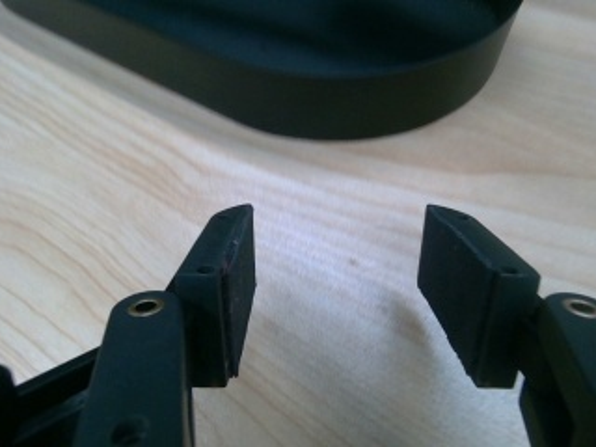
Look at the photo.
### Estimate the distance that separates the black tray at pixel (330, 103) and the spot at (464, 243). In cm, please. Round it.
Roughly 7 centimetres.

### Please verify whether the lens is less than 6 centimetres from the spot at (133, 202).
nope

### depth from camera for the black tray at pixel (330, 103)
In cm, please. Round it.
I'd say 13 centimetres.

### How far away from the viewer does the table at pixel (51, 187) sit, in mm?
147 millimetres.

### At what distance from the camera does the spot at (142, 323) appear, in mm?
Approximately 64 millimetres.

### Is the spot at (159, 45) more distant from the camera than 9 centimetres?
yep

